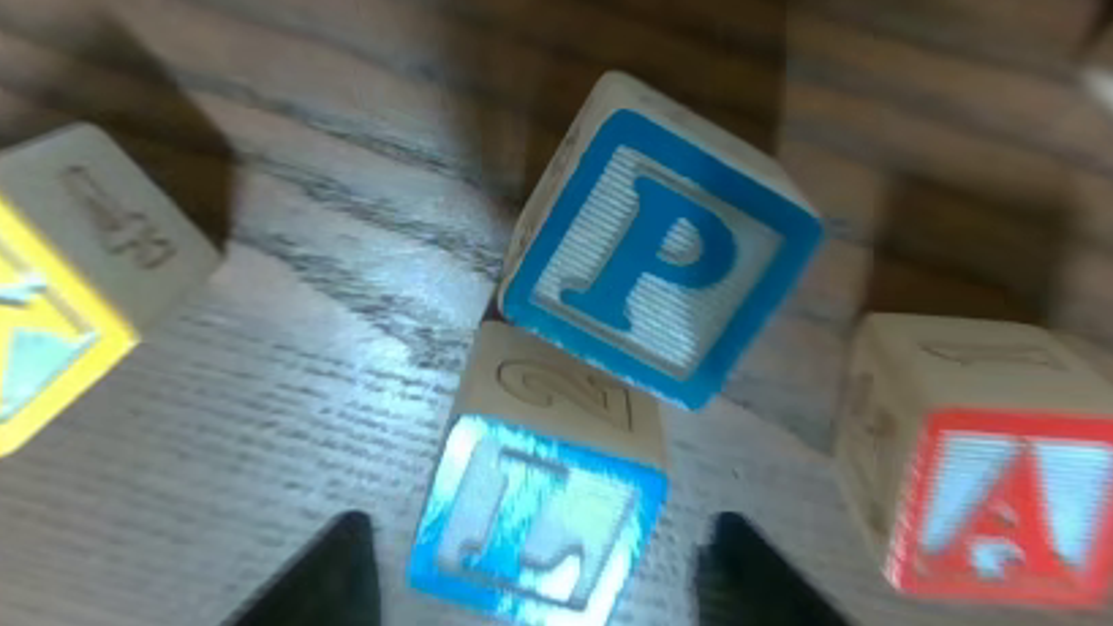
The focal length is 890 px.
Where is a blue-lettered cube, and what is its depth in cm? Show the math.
Pixel: (545, 491)
Opposite edges: (445, 452), (651, 523)
Apparent span = sqrt((651 - 445)^2 + (523 - 452)^2) = 218 px
Real span ≈ 2.9 cm
Distance = focal length * real span / apparent span = 890 * 2.9 / 218 = 11.8 cm
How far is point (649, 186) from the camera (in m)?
0.102
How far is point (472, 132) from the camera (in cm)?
13.3
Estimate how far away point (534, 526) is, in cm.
11.9
